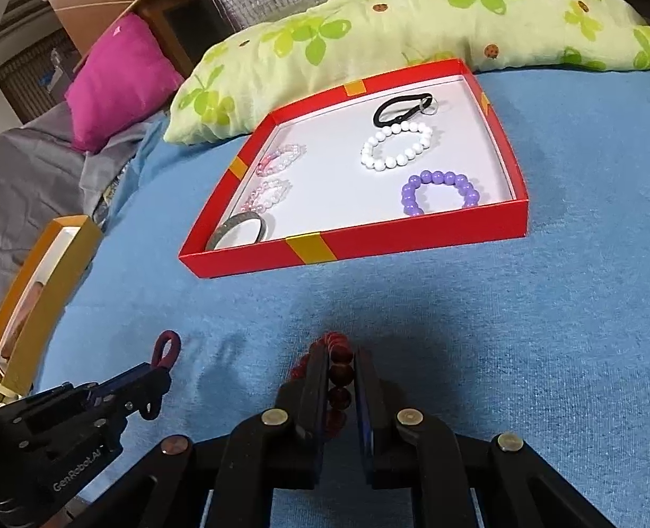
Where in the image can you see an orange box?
[44, 288]

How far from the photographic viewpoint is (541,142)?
0.699 ft

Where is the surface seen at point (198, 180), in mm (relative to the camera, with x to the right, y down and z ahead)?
(-188, -124, 448)

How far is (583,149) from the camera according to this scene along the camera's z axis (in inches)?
7.47

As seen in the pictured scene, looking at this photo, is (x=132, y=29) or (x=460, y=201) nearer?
(x=460, y=201)

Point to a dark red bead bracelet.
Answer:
(337, 372)

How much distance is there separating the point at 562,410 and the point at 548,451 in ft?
0.07

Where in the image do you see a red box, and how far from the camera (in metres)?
[437, 240], 0.187 metres

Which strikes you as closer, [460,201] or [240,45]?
[460,201]

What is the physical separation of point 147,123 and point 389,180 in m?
0.76

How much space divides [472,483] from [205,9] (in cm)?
124.5

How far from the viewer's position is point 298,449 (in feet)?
0.22

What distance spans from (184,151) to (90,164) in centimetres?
31.6

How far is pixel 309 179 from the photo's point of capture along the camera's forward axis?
0.979 feet

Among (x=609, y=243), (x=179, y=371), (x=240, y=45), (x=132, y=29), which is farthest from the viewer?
(x=132, y=29)

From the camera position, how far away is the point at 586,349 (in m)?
0.12

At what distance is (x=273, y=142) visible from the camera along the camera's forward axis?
15.68 inches

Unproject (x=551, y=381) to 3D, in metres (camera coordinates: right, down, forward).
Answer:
(0.105, 0.054, 0.117)

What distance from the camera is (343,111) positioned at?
1.232ft

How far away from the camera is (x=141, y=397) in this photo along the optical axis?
162mm
